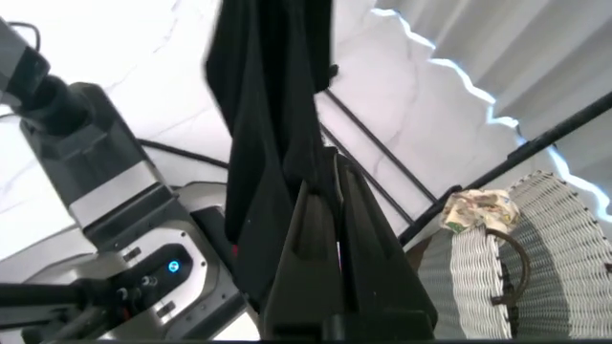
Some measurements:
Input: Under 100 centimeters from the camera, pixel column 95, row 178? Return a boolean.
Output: True
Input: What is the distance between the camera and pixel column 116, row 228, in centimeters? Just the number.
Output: 50.5
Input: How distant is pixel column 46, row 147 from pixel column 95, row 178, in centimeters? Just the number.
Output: 9.5
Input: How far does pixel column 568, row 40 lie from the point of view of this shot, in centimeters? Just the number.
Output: 105.5
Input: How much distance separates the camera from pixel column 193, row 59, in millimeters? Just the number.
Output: 1263
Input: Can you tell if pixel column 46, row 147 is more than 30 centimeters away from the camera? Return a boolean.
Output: True
